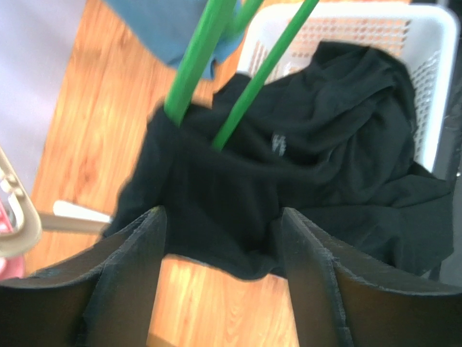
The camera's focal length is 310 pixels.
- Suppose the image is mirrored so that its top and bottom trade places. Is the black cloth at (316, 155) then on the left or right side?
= right
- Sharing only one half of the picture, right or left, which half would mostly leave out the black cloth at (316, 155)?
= left
